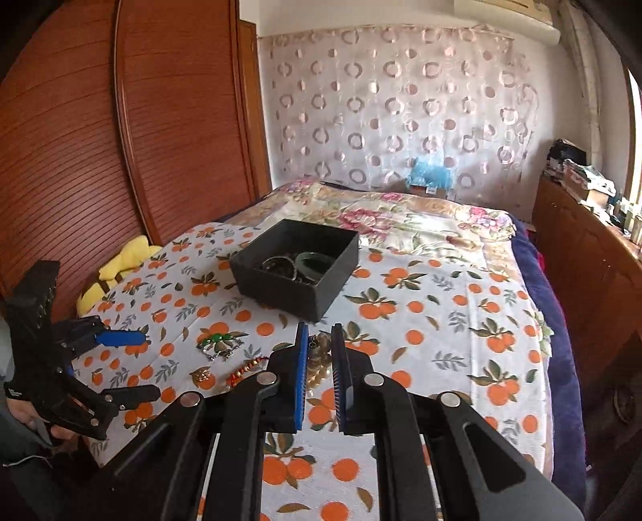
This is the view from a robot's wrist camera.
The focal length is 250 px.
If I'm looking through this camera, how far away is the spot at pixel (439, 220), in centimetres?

around 109.7 cm

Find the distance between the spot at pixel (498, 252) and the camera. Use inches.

around 33.6 in

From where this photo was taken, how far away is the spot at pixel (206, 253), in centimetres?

around 43.1 cm

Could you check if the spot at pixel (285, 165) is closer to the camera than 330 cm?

yes

